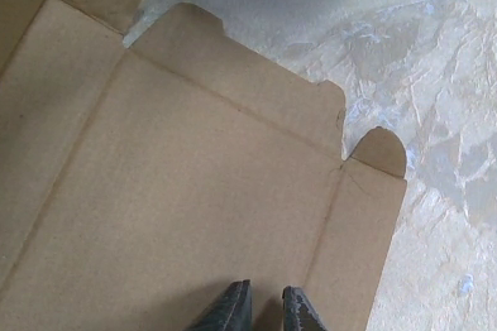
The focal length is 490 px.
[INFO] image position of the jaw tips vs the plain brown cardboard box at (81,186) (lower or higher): Lower
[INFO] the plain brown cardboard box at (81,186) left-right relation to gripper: Left
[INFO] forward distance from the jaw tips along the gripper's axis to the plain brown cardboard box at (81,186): 19 millimeters
